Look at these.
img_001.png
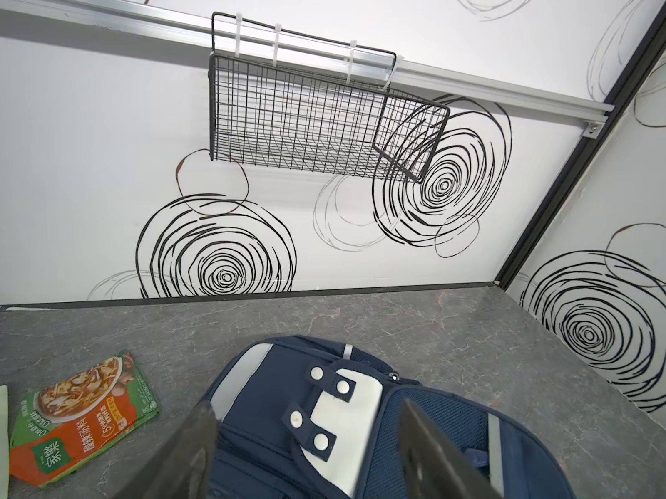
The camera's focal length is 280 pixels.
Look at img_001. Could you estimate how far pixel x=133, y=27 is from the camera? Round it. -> 32 centimeters
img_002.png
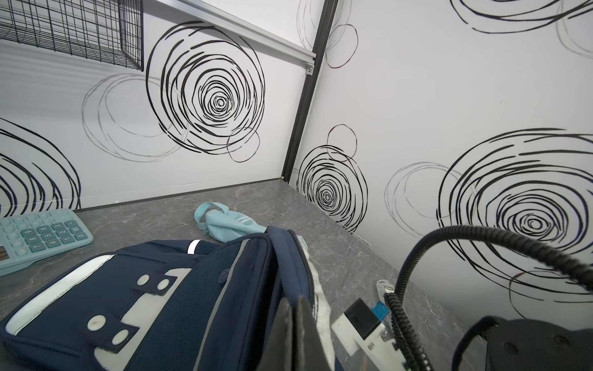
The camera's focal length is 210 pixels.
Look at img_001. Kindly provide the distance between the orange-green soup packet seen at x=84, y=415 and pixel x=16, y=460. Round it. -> 7 centimeters
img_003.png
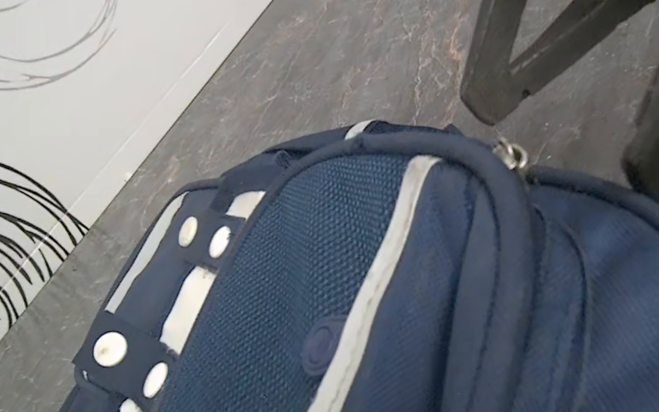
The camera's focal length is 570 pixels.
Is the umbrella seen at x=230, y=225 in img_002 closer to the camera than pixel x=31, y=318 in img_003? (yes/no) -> yes
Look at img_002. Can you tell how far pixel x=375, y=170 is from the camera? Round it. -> 63 centimeters
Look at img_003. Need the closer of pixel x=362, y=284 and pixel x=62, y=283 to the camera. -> pixel x=362, y=284
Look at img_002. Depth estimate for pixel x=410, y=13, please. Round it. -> 52 centimeters
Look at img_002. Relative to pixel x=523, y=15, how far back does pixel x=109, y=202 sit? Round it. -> 12 centimeters
